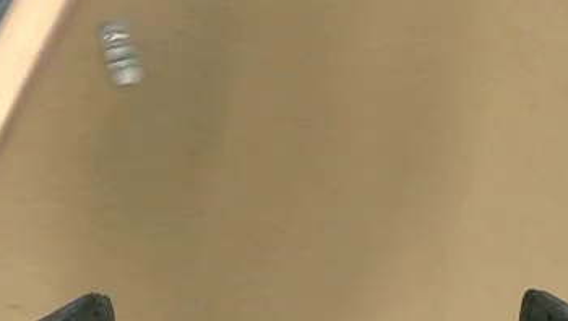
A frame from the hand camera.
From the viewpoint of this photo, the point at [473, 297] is 294 mm away.
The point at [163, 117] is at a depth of 262 mm.
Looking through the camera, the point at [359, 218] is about 281 mm away.
